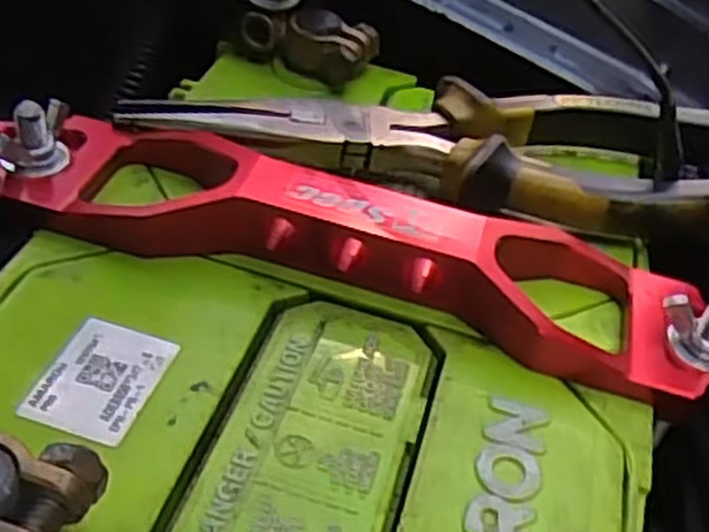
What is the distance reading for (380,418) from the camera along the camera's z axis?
0.204 meters

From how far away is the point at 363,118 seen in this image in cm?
26.9

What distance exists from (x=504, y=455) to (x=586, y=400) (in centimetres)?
3.2

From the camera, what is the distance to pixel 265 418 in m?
0.199

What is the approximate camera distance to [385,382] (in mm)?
212

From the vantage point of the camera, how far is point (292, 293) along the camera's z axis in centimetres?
23.2

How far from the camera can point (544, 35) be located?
0.332m

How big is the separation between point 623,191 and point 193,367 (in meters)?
0.136

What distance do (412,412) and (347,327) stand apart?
3.1cm

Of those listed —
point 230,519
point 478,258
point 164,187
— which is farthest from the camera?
point 164,187

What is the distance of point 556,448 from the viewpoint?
203 millimetres

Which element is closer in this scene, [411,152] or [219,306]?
[219,306]

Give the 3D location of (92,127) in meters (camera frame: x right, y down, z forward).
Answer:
(-0.078, -0.041, 0.260)

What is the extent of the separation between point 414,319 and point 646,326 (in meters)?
0.063

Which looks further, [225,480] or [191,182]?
[191,182]

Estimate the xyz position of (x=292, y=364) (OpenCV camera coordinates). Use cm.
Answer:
(-1.5, 2.4, 21.3)

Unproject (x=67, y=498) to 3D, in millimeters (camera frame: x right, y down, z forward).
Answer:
(-51, 41, 155)

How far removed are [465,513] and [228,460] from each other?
0.052 meters

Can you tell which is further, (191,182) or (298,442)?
(191,182)

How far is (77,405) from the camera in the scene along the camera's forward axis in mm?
193

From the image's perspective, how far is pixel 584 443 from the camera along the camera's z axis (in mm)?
205

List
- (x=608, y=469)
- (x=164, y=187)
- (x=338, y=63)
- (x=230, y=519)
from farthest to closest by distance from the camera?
1. (x=338, y=63)
2. (x=164, y=187)
3. (x=608, y=469)
4. (x=230, y=519)

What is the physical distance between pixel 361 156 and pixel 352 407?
0.290 ft
